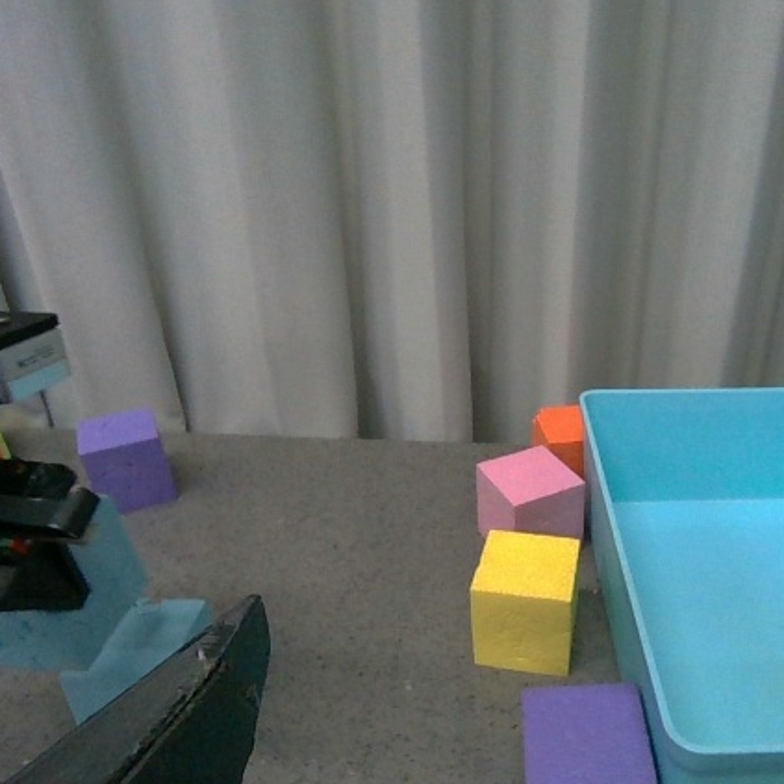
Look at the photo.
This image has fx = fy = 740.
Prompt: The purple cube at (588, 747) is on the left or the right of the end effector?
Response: Right, as far as I can tell.

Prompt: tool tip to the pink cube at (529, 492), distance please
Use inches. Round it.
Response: 16 inches in a straight line.

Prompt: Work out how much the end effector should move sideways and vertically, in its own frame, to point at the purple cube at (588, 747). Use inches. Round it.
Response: It's 1 inch to the right and 9 inches down.

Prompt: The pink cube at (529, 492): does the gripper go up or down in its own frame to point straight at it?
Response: For pointing at the pink cube at (529, 492), the required vertical shift in gripper coordinates is down.

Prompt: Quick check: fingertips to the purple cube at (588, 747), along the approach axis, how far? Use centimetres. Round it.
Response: Approx. 15 centimetres.

